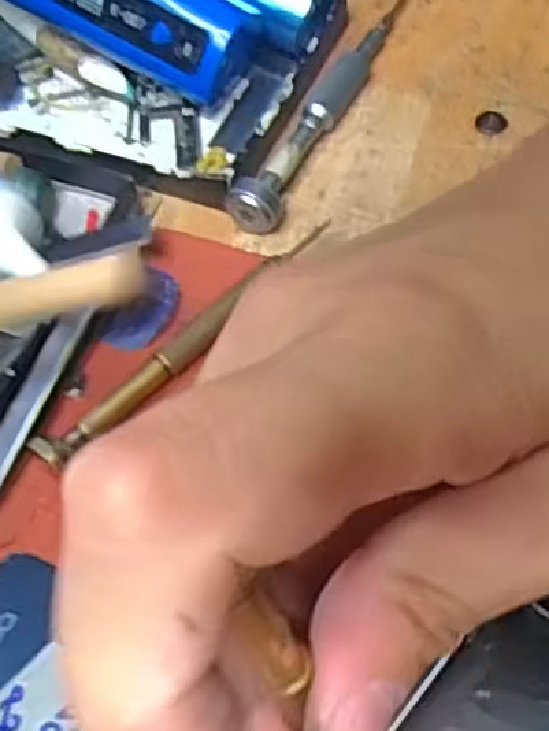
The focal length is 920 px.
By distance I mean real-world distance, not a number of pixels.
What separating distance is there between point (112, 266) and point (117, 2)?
0.114 metres

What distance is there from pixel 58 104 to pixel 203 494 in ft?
0.870

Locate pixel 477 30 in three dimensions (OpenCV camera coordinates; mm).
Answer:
(75, -125, 334)

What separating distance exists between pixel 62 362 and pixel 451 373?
161 millimetres

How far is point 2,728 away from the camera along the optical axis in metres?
0.213

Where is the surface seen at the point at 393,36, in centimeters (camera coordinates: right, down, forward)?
(4.4, -12.3, 33.6)

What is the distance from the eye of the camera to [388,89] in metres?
0.324

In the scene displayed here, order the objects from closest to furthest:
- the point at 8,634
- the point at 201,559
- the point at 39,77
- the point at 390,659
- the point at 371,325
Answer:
the point at 201,559
the point at 371,325
the point at 390,659
the point at 8,634
the point at 39,77

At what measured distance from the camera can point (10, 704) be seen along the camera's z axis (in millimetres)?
217

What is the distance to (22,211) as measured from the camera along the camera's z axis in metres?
0.260

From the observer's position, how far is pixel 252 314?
14.6 centimetres

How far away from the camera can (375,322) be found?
0.121 meters

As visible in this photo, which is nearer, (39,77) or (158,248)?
(158,248)

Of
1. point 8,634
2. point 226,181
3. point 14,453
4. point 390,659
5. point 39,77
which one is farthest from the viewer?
point 39,77

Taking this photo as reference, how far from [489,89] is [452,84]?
0.044 ft

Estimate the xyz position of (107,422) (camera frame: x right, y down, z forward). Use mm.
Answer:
(-45, 15, 252)

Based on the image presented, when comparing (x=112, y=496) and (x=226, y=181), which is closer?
(x=112, y=496)

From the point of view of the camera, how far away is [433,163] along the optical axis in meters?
0.304

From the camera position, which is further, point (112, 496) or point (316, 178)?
point (316, 178)

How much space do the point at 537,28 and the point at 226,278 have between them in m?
0.157

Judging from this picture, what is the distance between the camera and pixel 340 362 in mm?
115

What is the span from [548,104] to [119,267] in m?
0.171

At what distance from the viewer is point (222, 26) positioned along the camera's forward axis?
29.8cm
